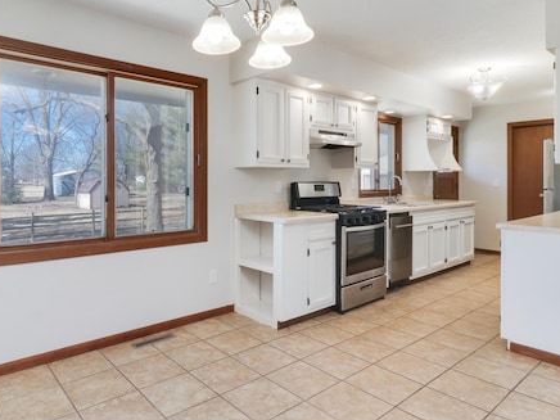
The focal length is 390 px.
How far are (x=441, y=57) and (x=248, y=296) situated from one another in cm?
310

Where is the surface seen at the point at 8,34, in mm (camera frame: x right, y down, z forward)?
(-1739, -1127, 2218)

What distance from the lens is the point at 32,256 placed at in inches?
94.4

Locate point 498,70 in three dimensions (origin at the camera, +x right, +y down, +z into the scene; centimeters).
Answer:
(242, -158, 465)

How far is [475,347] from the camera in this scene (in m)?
3.11

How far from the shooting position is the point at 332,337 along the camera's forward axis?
3.18 m

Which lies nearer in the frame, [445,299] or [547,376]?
[547,376]

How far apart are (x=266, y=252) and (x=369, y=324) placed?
1095 millimetres

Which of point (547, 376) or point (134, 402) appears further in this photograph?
point (547, 376)

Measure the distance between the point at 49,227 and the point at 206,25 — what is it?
1.86 meters

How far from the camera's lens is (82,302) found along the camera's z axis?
2659 mm

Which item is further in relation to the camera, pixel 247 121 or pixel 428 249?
pixel 428 249

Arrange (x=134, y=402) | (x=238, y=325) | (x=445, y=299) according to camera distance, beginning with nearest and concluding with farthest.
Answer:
(x=134, y=402)
(x=238, y=325)
(x=445, y=299)

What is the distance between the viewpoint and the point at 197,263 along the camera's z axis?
337 cm

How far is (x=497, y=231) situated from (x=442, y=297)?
302 cm

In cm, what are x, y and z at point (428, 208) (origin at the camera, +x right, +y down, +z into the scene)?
(172, -3, 487)

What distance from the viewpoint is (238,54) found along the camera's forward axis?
341 cm

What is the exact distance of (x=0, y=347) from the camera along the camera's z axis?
2285 mm

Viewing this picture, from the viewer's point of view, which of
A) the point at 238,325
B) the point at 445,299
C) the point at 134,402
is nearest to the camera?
the point at 134,402

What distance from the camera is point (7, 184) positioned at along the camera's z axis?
233cm

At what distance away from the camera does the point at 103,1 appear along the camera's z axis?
247 cm

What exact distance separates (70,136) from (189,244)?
1.31 m

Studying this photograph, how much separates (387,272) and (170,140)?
2.67 m
